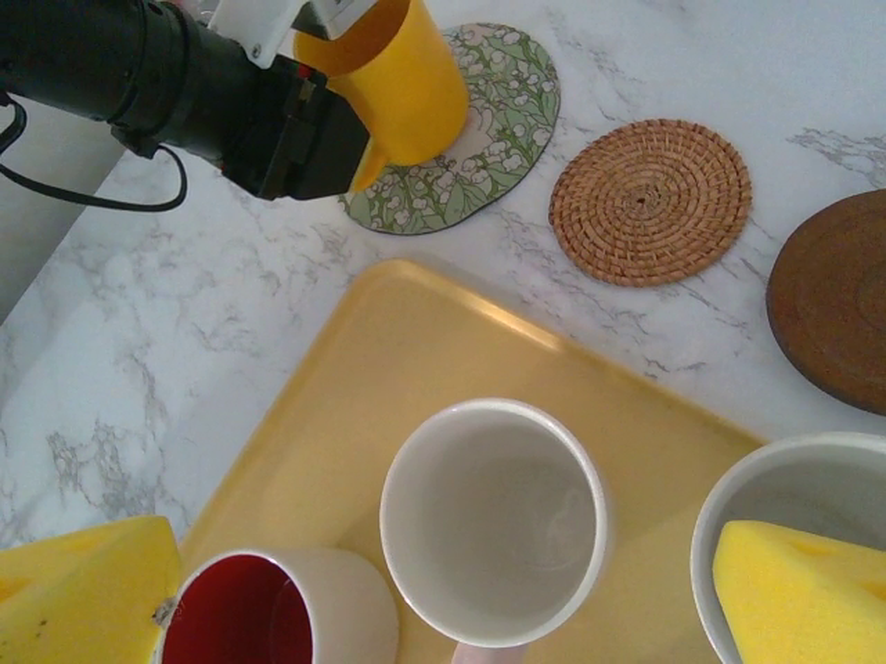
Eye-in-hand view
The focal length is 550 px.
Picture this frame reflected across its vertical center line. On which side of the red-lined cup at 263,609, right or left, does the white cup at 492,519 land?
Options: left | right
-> left
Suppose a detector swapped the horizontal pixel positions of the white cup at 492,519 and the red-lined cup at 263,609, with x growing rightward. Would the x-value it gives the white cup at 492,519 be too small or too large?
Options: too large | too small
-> too small
